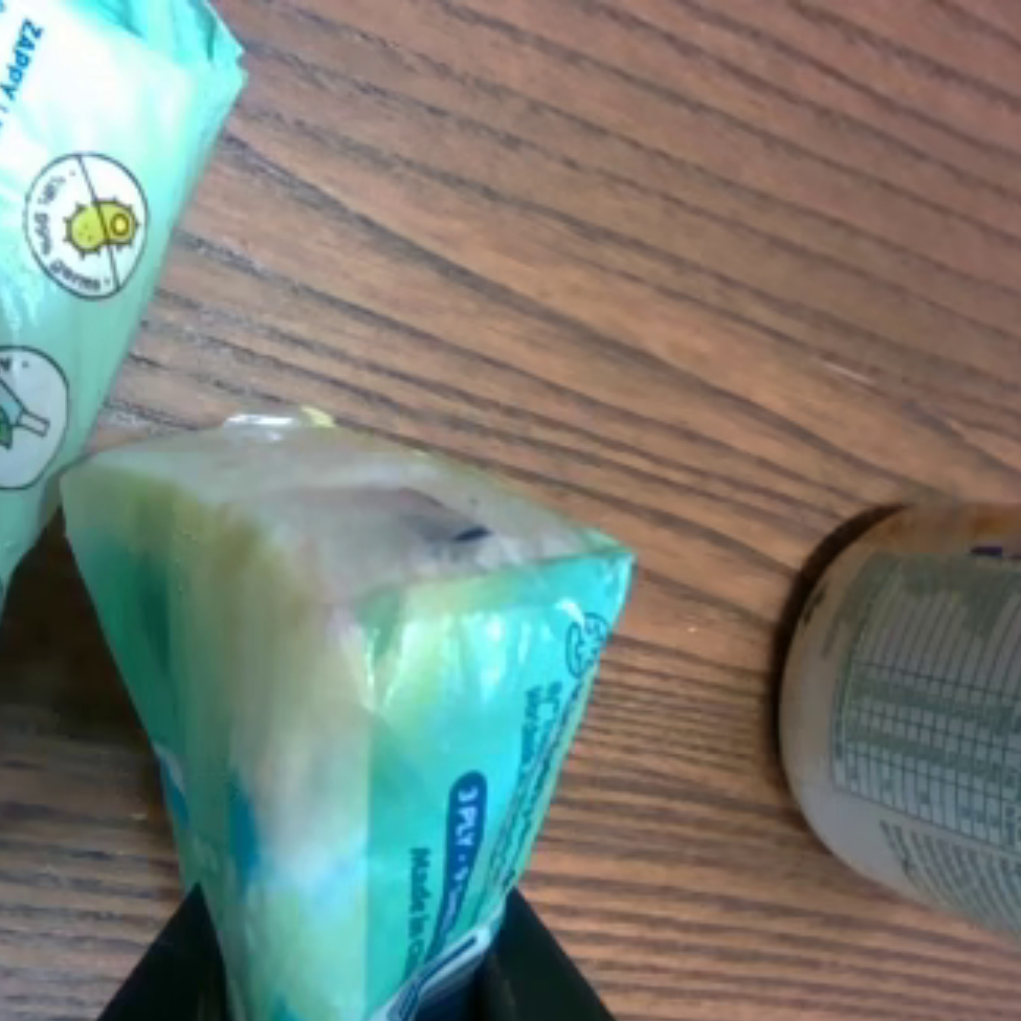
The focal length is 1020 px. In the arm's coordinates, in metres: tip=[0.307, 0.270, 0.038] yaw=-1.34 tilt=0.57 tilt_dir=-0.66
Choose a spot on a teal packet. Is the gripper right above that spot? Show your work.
Teal packet: at (359, 611)
Where the gripper would land: (244, 803)
Gap right in the picture ≈ -0.014 m, ignoring height (the point only appears right of the landing spot because of the viewpoint)
Gap up in the picture ≈ 0.035 m
Picture right, in the arm's axes = (cos(yaw), sin(yaw)) = (cos(-1.34), sin(-1.34)) = (0.229, -0.973)
Picture up, in the arm's axes = (-sin(yaw), cos(yaw)) = (0.973, 0.229)
Move = gap right * picture right + gap up * picture up = -0.014 * (0.229, -0.973) + 0.035 * (0.973, 0.229) = (0.031, 0.022) m
Target = tip + move = (0.307, 0.270) + (0.031, 0.022) = (0.338, 0.292) m
Length of the move = sqrt(0.031^2 + 0.022^2) = 0.038 m
Lined up (within 0.02 m)? 0.038 >= 0.02, so no
